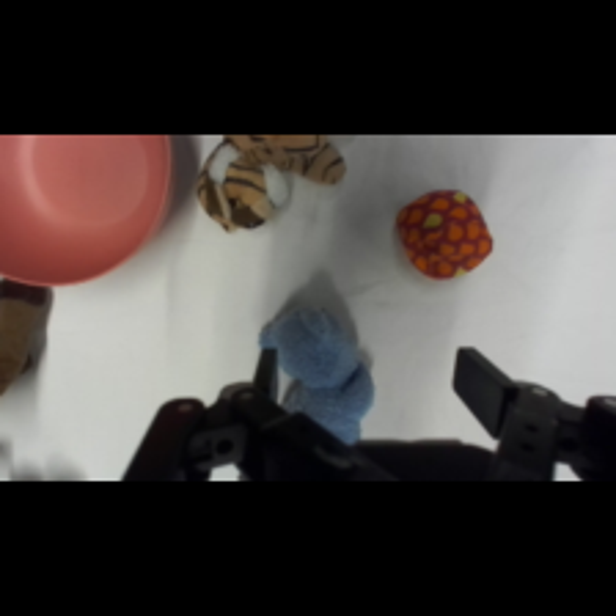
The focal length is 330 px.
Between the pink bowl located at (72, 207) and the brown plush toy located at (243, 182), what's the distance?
16.0 centimetres.

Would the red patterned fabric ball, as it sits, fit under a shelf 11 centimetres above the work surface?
Yes.

